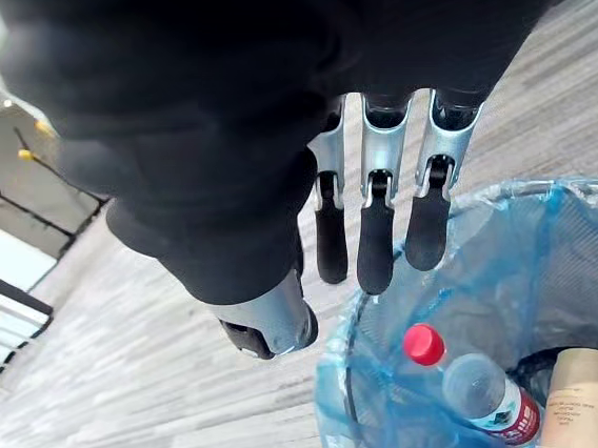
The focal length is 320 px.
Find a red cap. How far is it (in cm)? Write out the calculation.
Pixel: (425, 344)
Opposite edges: (410, 359), (437, 332)
Span in pixels = sqrt((437 - 410)^2 + (359 - 332)^2) = 38 px
Physical span: about 3.0 cm
Depth = focal length * physical span / span in pixels = 320 * 3.0 / 38 = 25.3 cm
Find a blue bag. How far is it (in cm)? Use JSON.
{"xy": [590, 257], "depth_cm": 22.4}
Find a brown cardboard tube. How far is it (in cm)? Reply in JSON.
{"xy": [590, 404], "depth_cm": 26.9}
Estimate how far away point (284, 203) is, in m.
0.064
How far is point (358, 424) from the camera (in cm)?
19.9
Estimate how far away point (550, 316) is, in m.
0.300
